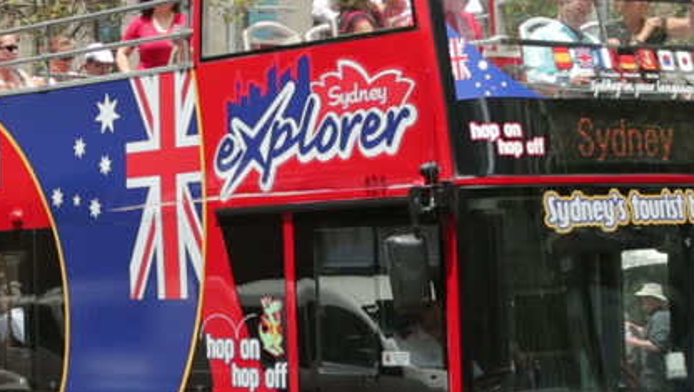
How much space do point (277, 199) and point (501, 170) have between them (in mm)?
1507

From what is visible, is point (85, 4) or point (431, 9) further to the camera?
point (85, 4)

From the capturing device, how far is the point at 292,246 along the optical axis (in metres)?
10.5

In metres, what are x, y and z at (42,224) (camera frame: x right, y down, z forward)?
(-1.90, 0.18, 12.29)

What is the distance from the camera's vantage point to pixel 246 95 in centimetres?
1082

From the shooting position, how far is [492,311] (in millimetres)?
9464

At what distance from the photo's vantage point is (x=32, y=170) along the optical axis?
12.4 metres

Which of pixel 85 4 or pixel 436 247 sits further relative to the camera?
pixel 85 4

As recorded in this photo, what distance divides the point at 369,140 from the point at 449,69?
0.65 m

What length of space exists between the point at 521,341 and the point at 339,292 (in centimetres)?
118

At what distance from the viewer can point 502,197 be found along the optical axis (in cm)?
957

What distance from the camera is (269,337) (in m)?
10.6

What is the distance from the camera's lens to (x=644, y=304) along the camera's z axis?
9847 mm

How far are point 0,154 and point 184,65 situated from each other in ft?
6.65

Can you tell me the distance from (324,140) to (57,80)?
2.73m

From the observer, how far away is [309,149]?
34.2ft

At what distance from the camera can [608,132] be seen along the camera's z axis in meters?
9.91

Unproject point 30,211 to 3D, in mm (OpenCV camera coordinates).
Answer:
(-1985, 93, 12380)

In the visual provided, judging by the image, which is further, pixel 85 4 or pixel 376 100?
pixel 85 4

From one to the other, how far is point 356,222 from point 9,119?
3.38 metres

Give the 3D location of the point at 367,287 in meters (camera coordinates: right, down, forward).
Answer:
(0.11, 0.47, 10.12)
